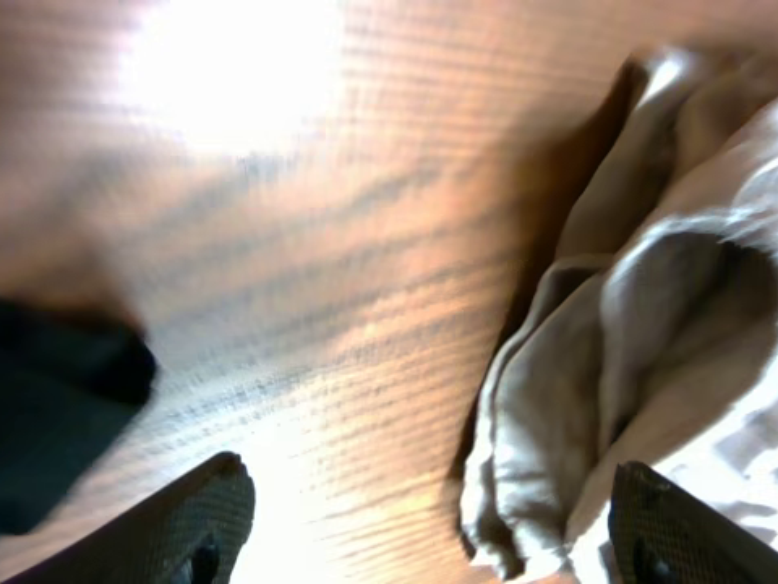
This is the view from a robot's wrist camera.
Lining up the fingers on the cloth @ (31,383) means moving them 0.090 m to the left and 0.002 m up.
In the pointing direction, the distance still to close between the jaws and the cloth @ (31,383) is 0.026 m.
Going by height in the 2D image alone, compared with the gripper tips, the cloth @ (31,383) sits higher.
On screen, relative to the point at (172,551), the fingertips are higher.
